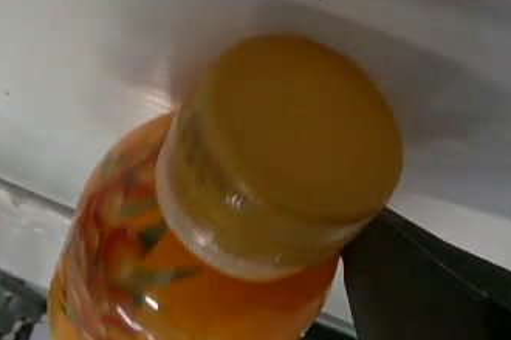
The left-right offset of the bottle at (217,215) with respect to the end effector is 12 mm right.
